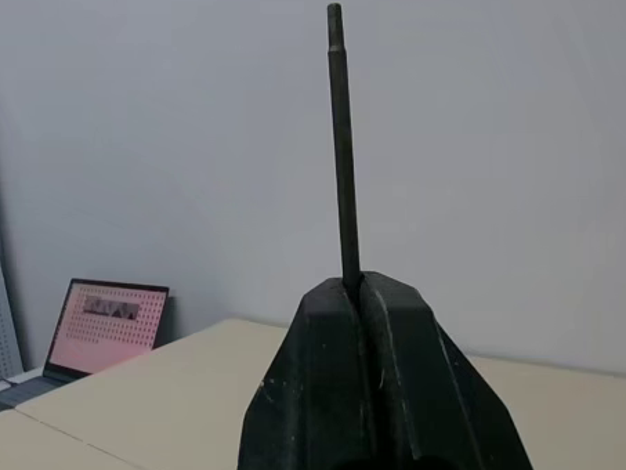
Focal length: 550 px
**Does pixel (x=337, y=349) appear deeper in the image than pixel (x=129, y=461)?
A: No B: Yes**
A

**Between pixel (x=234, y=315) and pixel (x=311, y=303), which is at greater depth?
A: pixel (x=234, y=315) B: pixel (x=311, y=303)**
A

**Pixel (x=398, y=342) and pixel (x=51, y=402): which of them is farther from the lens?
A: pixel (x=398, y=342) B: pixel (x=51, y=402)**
B

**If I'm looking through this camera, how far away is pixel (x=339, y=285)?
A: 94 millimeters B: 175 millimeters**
A

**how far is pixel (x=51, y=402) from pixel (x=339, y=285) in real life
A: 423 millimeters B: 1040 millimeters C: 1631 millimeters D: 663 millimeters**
D

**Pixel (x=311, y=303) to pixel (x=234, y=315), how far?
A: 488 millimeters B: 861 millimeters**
B

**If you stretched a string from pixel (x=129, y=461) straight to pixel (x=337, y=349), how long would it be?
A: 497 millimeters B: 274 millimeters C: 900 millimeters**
A

